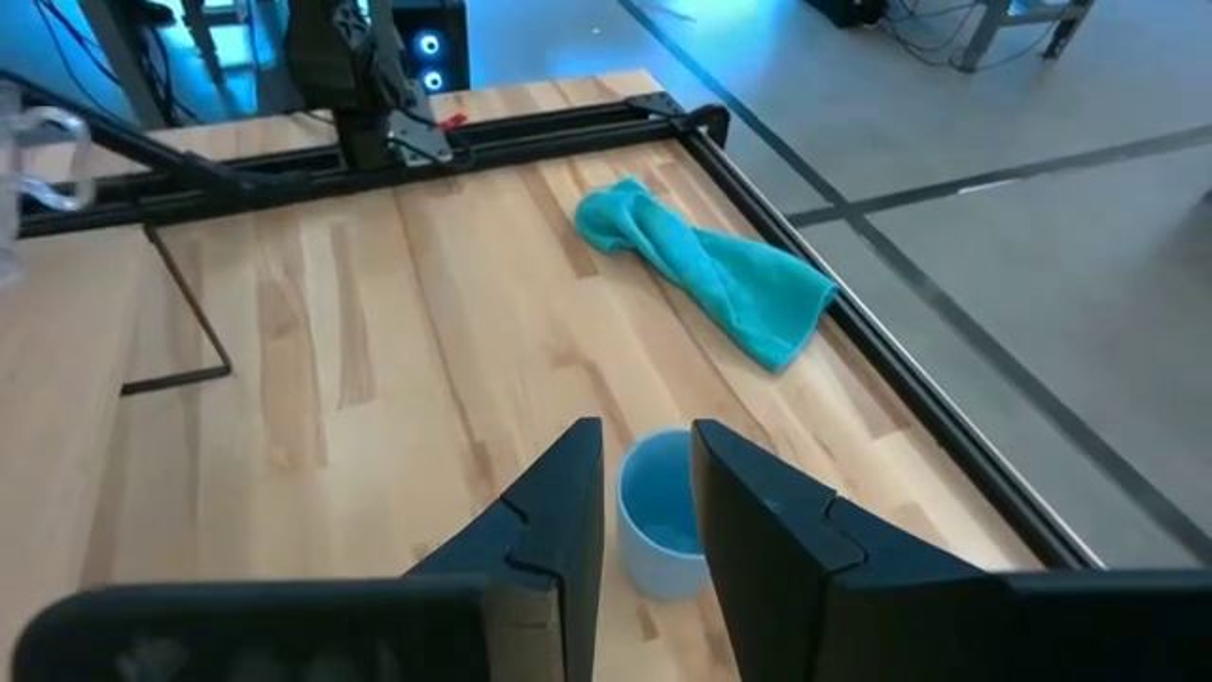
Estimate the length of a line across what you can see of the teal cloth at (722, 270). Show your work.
Real size ≈ 25.4 cm
Opposite edges: (604, 188), (811, 333)
Apparent size = √((811 − 604)² + (333 − 188)²) = 253 px
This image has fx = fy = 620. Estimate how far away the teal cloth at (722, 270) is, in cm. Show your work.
Distance = focal length × real size / apparent size = 620 × 25.4 / 253 = 62.2 cm
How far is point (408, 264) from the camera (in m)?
0.592
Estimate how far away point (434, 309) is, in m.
0.555
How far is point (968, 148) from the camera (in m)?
2.401
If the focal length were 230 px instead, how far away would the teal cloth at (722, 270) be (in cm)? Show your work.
Distance = focal length × real size / apparent size = 230 × 25.4 / 253 = 23.1 cm
